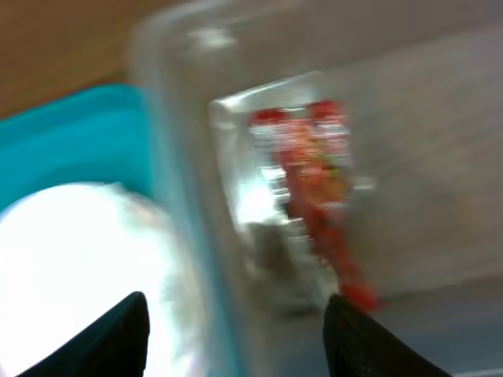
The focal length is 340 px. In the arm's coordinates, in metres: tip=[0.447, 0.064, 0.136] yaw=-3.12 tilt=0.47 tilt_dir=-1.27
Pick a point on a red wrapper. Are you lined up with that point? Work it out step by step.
Red wrapper: at (315, 179)
Spot straight below the gripper: (263, 242)
Gap right in the picture ≈ 0.032 m
Gap up in the picture ≈ 0.042 m
Picture right, in the arm's axes = (cos(yaw), sin(yaw)) = (cos(-3.12), sin(-3.12)) = (-1.000, -0.022)
Picture up, in the arm's axes = (-sin(yaw), cos(yaw)) = (0.022, -1.000)
Move = gap right × picture right + gap up × picture up = 0.032 × (-1.000, -0.022) + 0.042 × (0.022, -1.000) = (-0.031, -0.043) m
Goal = tip + move = (0.447, 0.064) + (-0.031, -0.043) = (0.416, 0.021) m
Distance to move = √((-0.031)² + (-0.043)²) = 0.053 m
Lined up (within 0.02 m)? 0.053 ≥ 0.02, so no
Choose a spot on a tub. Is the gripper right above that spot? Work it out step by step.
Tub: at (489, 125)
Spot straight below the gripper: (263, 242)
Gap right in the picture ≈ 0.140 m
Gap up in the picture ≈ 0.077 m
Picture right, in the arm's axes = (cos(yaw), sin(yaw)) = (cos(-3.12), sin(-3.12)) = (-1.000, -0.022)
Picture up, in the arm's axes = (-sin(yaw), cos(yaw)) = (0.022, -1.000)
Move = gap right × picture right + gap up × picture up = 0.140 × (-1.000, -0.022) + 0.077 × (0.022, -1.000) = (-0.138, -0.080) m
Goal = tip + move = (0.447, 0.064) + (-0.138, -0.080) = (0.309, -0.016) m
Distance to move = √((-0.138)² + (-0.080)²) = 0.160 m
Lined up (within 0.02 m)? 0.160 ≥ 0.02, so no
